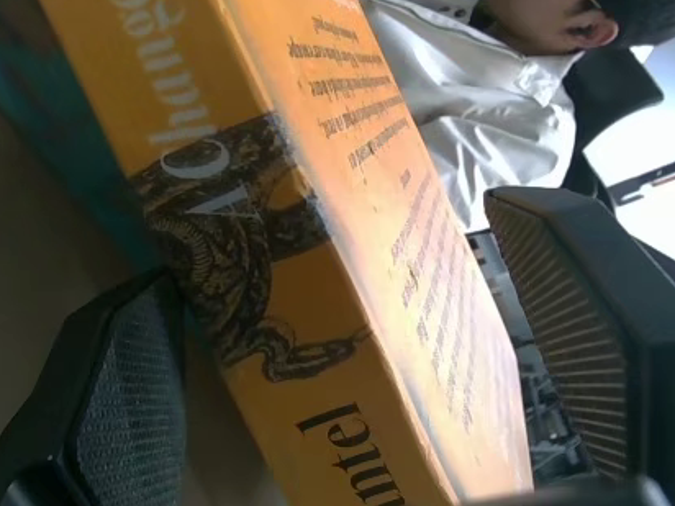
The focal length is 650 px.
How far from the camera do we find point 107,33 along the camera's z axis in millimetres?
80

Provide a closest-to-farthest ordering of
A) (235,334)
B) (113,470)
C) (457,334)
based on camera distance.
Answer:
(113,470)
(235,334)
(457,334)

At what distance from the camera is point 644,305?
7.0 centimetres

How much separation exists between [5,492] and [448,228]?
18.5cm

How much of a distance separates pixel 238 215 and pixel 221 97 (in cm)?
1.6

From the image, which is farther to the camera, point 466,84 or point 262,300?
point 466,84

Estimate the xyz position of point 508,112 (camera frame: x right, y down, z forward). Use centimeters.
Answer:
(21.7, -18.1, 84.2)

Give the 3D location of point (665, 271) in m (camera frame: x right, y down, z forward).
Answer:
(0.037, 0.002, 0.077)

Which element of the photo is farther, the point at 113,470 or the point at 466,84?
the point at 466,84

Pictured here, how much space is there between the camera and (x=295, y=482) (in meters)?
0.100

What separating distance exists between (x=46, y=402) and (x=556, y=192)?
0.072 m

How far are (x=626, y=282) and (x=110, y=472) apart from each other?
0.060 meters

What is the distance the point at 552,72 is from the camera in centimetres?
90.0

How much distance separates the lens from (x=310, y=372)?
94 mm

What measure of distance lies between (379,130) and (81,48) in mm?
99

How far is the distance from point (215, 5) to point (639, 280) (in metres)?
0.059

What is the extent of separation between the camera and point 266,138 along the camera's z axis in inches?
3.29

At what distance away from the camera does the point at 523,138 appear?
2.793 ft

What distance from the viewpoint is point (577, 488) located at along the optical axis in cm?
5.7

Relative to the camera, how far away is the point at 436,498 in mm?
99

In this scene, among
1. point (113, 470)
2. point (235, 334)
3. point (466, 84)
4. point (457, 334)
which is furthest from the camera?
point (466, 84)

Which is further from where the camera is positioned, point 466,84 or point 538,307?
point 466,84

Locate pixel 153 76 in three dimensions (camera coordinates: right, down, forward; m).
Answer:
(-0.024, -0.023, 0.082)
